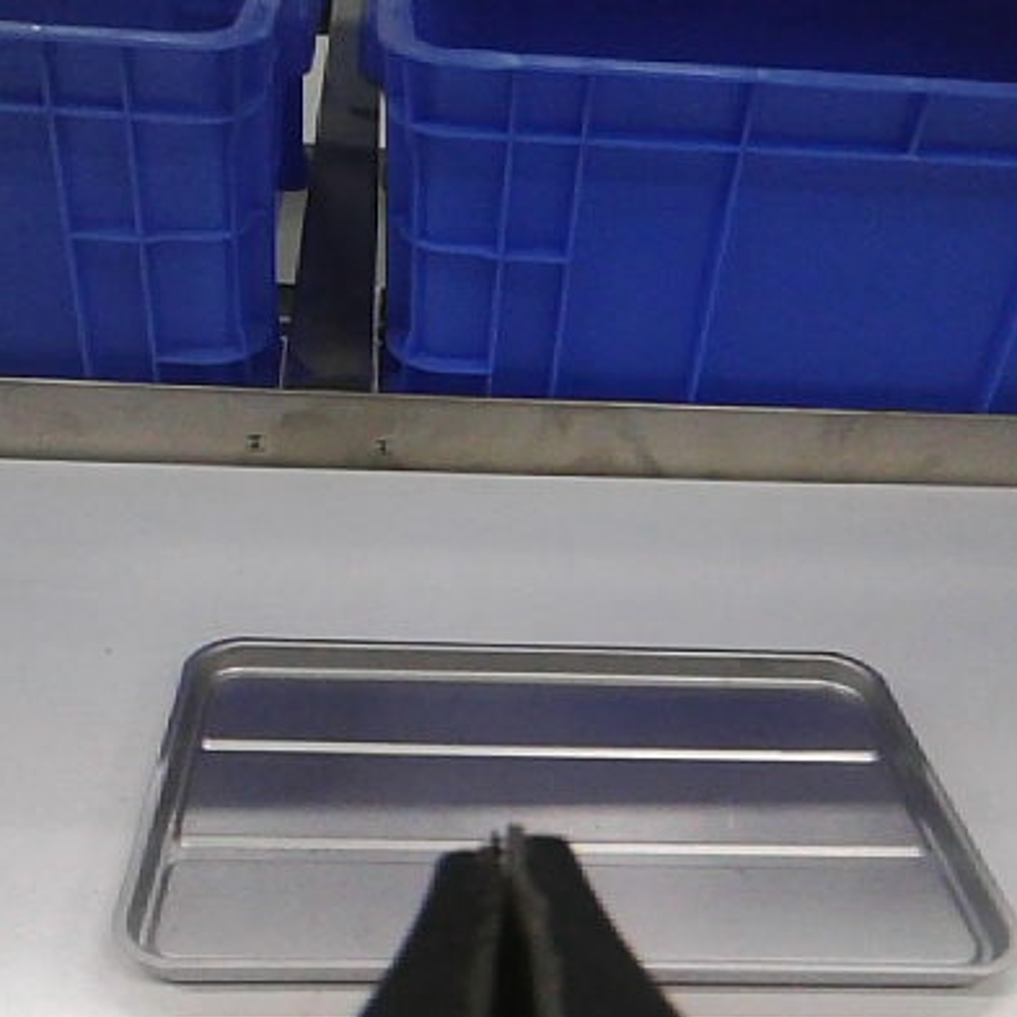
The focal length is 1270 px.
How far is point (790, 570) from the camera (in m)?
0.525
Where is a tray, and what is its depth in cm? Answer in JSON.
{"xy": [759, 821], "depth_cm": 38.5}
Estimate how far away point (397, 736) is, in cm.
41.0
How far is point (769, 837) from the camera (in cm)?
37.9
